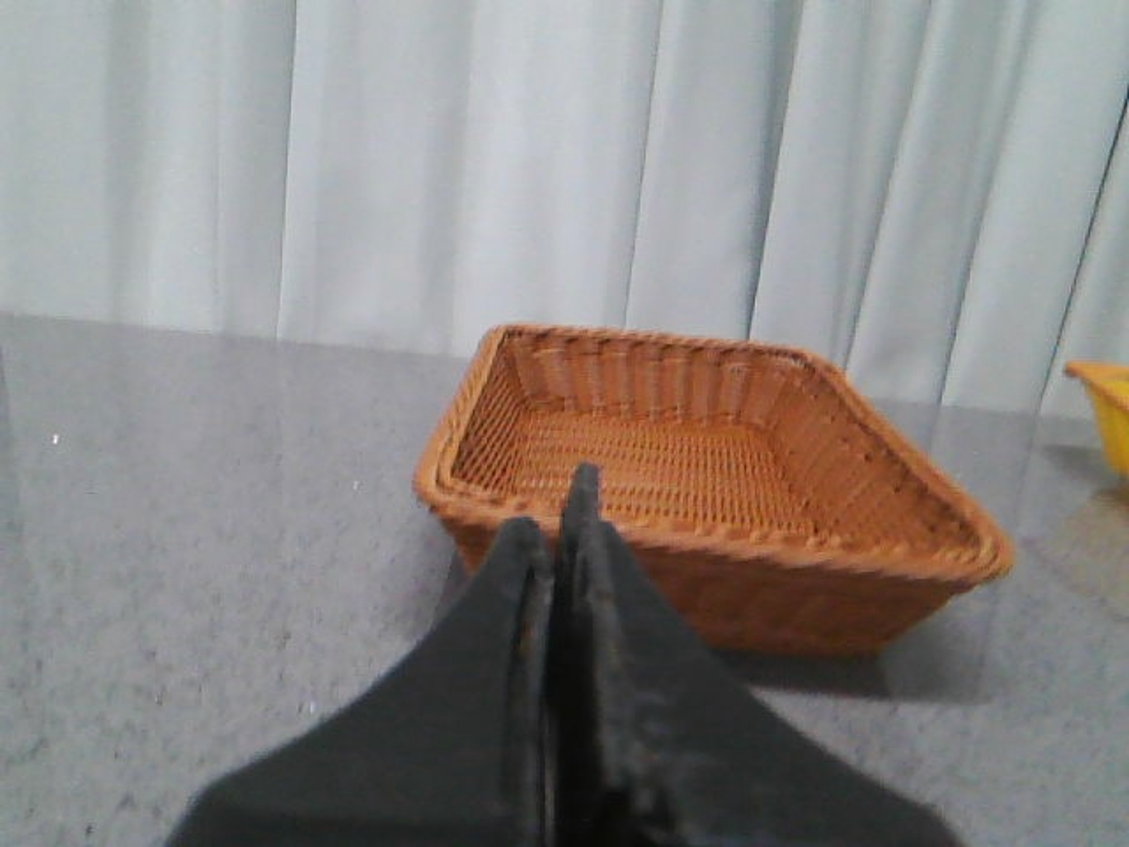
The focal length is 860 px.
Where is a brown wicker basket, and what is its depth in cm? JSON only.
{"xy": [747, 498], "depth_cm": 50.8}
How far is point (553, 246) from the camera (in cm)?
78.0
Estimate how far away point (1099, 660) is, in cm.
39.6
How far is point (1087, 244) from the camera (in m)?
0.785
